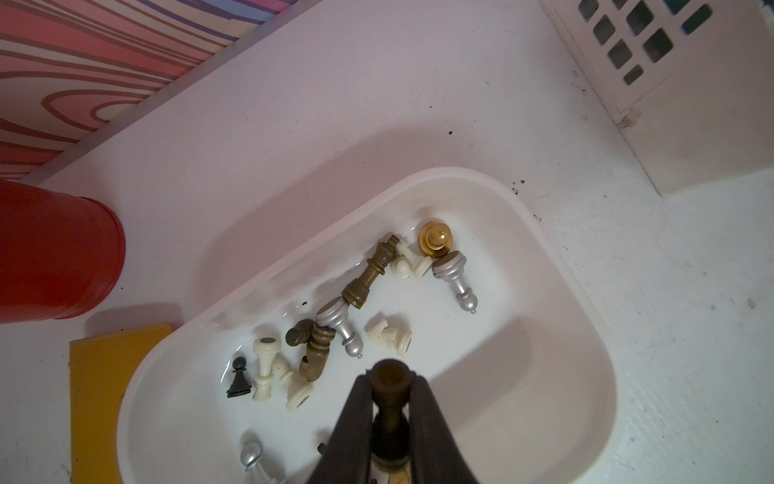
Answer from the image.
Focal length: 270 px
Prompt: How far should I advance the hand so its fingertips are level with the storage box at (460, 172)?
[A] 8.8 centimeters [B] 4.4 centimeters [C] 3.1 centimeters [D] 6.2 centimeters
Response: [A]

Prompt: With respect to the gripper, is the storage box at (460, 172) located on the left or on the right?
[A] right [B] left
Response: [A]

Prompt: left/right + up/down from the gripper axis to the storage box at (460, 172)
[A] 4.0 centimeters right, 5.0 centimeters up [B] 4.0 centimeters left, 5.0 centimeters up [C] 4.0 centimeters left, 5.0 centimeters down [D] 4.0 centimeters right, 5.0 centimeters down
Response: [A]

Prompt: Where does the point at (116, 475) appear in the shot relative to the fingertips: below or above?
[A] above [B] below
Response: [B]

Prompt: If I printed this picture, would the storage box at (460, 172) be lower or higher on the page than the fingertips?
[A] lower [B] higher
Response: [B]

